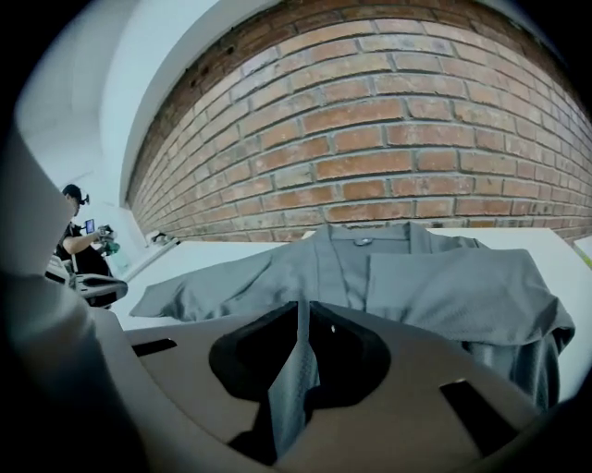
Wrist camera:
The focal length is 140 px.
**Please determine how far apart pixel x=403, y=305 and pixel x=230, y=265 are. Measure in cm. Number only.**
35.9

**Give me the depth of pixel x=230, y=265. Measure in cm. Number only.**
32.7

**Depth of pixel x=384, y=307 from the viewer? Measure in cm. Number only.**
14.3

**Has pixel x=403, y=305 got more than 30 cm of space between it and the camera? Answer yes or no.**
no

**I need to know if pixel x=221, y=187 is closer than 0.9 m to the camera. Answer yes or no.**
yes

